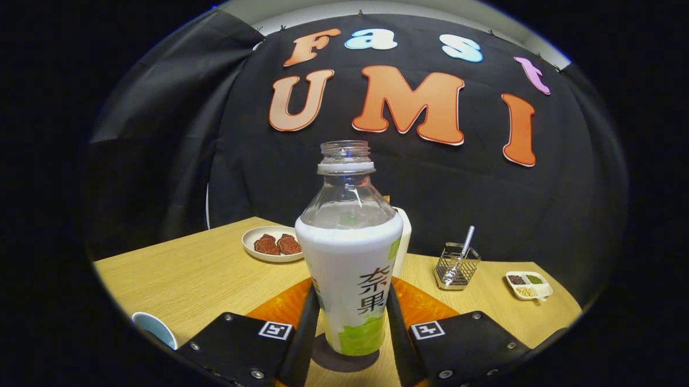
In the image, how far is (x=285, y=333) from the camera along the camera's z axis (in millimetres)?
59

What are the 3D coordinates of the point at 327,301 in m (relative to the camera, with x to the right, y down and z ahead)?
(-0.011, 0.075, 0.097)

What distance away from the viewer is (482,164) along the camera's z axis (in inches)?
16.76

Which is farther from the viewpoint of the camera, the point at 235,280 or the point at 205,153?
the point at 205,153

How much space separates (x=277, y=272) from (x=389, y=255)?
341mm

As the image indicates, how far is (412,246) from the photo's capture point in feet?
1.694

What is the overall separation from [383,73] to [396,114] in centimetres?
19.0

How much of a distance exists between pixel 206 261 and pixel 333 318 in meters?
0.382

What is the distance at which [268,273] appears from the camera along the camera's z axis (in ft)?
1.092

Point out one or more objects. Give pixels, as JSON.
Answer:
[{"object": "light wooden table", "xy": [198, 274]}, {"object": "dark round coaster", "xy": [343, 358]}]

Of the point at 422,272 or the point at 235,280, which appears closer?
the point at 235,280

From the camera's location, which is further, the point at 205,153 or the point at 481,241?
the point at 205,153

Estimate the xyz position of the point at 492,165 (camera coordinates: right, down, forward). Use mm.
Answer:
(417, -97, 414)

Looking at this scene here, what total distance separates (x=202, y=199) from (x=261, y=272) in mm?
741

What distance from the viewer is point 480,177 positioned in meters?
0.431

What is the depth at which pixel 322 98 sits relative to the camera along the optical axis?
0.573 m

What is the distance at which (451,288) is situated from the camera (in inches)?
11.62

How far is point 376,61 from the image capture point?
1.646ft
